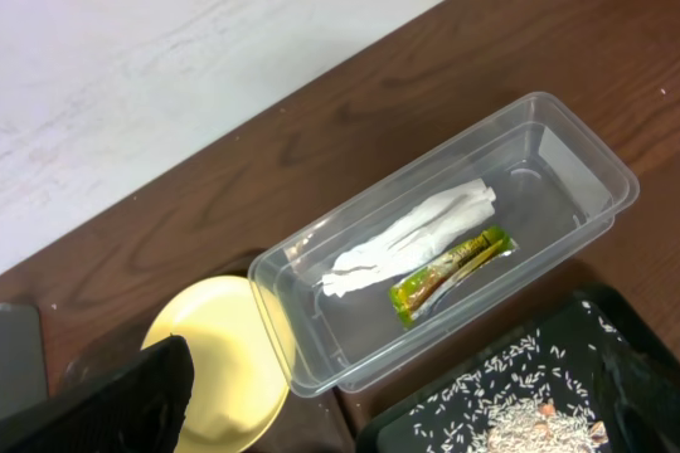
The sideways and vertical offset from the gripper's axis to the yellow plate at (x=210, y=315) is 20.7 cm left and 21.9 cm down.
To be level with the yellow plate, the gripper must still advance 31.1 cm.
